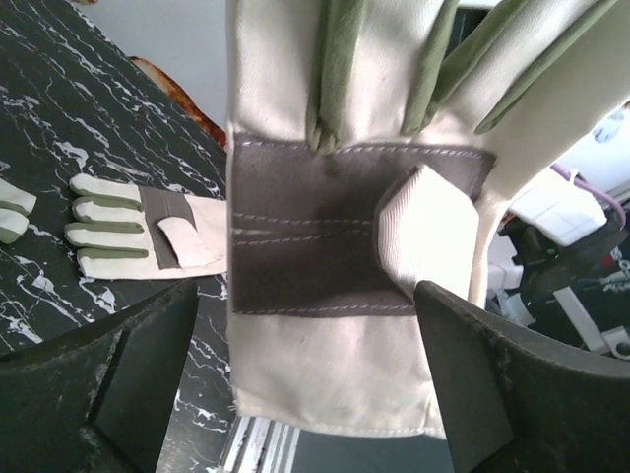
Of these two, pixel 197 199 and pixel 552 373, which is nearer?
pixel 552 373

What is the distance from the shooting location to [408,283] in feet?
0.493

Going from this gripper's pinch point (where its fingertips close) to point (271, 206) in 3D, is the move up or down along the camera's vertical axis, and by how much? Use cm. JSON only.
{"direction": "up", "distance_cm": 3.2}

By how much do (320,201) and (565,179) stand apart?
0.363 metres

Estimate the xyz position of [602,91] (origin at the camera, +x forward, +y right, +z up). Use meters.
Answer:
(0.123, 0.095, 0.048)

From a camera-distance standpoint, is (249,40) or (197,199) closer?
(249,40)

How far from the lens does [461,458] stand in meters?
0.101

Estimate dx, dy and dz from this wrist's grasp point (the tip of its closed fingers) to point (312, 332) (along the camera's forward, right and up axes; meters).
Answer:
(0.023, 0.003, -0.023)

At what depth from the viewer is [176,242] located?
1.654ft

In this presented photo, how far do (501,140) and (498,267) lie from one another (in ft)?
1.175

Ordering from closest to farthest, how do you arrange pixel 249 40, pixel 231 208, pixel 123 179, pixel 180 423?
pixel 249 40 → pixel 231 208 → pixel 180 423 → pixel 123 179

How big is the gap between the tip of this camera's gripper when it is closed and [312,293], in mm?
19

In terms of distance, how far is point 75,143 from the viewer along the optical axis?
48.9cm

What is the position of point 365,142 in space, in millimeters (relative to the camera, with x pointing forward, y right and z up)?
(147, 22, 37)

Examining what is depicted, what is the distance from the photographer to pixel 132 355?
0.092 m

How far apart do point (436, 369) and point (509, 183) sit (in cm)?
9.0

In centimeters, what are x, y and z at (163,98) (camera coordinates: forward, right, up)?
(67.5, -25.3, 25.0)

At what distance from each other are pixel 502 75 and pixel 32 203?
0.440 metres

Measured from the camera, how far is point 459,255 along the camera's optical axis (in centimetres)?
16.2

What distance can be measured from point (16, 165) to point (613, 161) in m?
1.009

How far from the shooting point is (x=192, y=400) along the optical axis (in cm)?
42.5

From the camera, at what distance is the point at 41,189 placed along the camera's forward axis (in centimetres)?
42.4

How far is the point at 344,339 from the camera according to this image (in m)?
0.175

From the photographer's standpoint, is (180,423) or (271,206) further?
(180,423)

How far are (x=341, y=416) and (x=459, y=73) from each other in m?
0.162

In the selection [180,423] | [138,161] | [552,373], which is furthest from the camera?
[138,161]

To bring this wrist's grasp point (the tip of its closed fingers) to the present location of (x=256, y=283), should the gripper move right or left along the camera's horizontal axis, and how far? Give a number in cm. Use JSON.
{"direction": "left", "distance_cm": 2.1}
